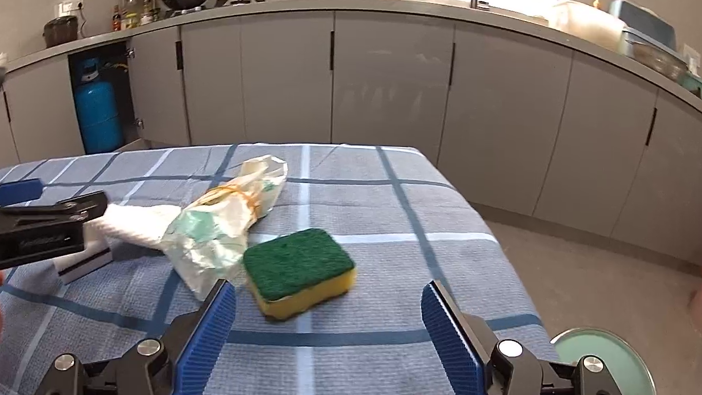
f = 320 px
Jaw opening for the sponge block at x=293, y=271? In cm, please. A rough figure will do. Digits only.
7
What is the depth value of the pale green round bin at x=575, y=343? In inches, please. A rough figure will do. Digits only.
11
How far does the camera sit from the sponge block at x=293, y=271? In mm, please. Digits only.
202
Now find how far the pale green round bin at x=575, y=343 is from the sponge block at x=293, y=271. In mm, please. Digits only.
363
